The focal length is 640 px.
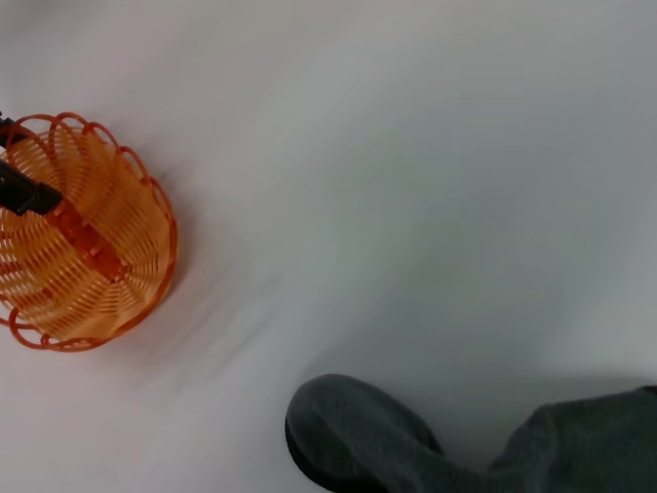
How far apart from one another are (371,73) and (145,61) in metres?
0.137

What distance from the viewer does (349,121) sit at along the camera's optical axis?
364 millimetres

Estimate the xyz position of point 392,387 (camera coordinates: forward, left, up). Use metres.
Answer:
(0.336, -0.043, -0.078)

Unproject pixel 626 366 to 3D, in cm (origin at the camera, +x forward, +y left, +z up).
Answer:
(32.8, -16.1, -6.4)

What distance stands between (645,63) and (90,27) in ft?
1.068

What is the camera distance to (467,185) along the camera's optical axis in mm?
350

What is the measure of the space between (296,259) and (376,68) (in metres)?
0.120

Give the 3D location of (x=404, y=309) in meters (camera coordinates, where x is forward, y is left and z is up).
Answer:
(0.343, -0.050, -0.037)

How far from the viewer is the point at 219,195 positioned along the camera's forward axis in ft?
1.203

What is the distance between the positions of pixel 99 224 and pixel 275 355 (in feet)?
0.399

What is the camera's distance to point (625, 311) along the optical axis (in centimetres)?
33.2

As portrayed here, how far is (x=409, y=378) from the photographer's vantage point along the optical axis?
0.337m

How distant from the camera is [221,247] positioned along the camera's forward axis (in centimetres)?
36.1

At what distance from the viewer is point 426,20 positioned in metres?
0.370

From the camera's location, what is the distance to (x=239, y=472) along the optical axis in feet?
1.109

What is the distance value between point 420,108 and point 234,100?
10.8cm

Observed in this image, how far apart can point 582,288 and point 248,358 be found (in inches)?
7.11

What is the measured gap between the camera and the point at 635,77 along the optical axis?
35.2 cm
